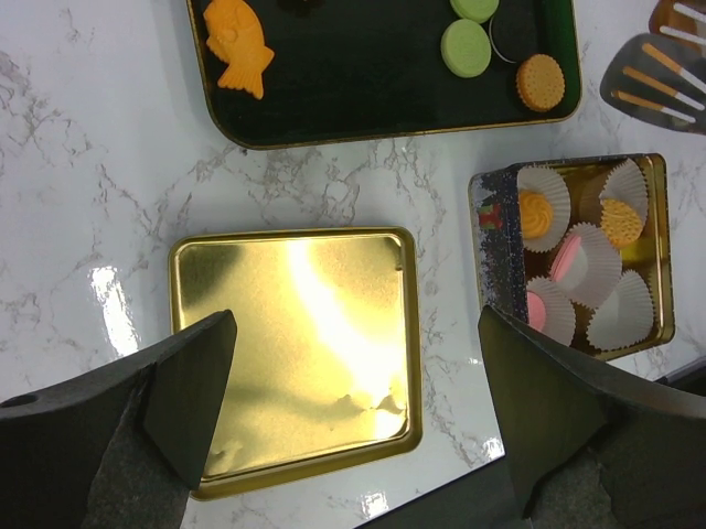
If a curtain were drawn across the photo starting from the right edge, would the fish-shaped cookie be hidden before the centre is?
no

If the photo were rotated 90 degrees clockwise, which would be further left: the fish-shaped cookie or the gold lid?
the gold lid

